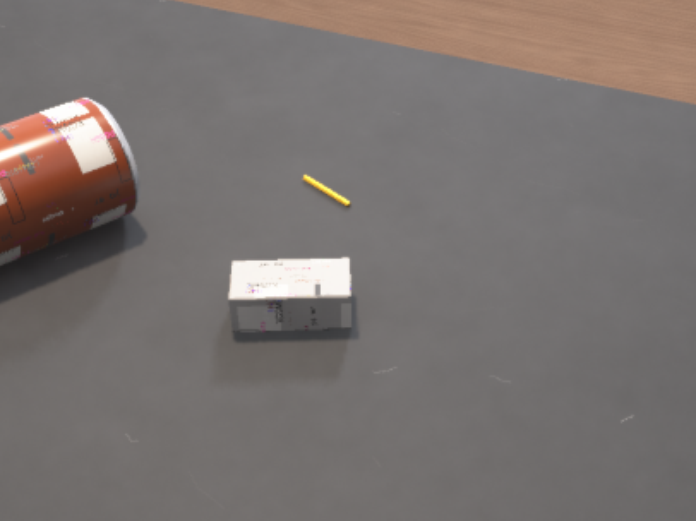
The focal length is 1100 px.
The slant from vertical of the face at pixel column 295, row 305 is 2°.
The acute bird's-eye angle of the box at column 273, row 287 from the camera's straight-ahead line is 90°.
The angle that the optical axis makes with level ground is 38°.
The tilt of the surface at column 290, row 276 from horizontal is 0°.
